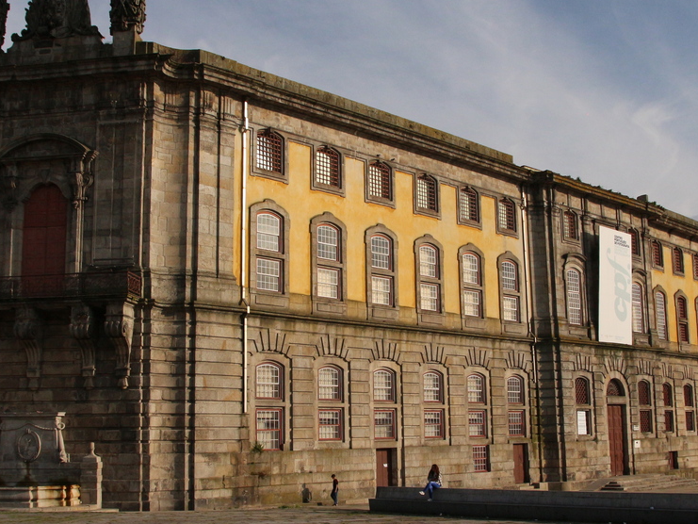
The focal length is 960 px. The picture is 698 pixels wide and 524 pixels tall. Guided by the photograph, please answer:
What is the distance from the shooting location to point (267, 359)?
3064 centimetres

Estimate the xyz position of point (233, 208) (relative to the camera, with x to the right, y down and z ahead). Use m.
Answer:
(-3.62, -1.66, 30.08)

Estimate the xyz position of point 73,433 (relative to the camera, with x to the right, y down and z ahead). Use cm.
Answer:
(-786, 489, 2754)

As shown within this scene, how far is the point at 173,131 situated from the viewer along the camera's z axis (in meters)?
29.3

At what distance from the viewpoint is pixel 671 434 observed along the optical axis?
49511 mm

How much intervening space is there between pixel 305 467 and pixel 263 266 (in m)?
6.65

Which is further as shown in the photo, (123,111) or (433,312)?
(433,312)

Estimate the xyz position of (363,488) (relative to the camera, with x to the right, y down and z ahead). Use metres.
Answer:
(0.48, 7.72, 32.93)

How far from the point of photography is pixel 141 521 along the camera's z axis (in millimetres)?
23894

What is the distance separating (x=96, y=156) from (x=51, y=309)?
475 centimetres

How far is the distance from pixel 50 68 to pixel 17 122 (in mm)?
2000

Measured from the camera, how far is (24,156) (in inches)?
1148

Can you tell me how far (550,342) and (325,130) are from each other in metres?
14.6

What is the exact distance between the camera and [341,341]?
109 feet

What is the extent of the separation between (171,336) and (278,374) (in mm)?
4263

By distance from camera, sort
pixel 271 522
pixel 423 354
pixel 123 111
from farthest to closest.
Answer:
pixel 423 354 → pixel 123 111 → pixel 271 522

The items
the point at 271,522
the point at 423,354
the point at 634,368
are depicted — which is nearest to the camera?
the point at 271,522

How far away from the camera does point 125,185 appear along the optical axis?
28630mm

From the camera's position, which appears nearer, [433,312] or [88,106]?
[88,106]

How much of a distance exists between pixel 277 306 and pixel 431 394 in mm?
8406

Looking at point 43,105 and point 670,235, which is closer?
point 43,105

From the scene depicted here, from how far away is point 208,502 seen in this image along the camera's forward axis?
2810cm

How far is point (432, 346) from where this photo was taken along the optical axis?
36.6 metres
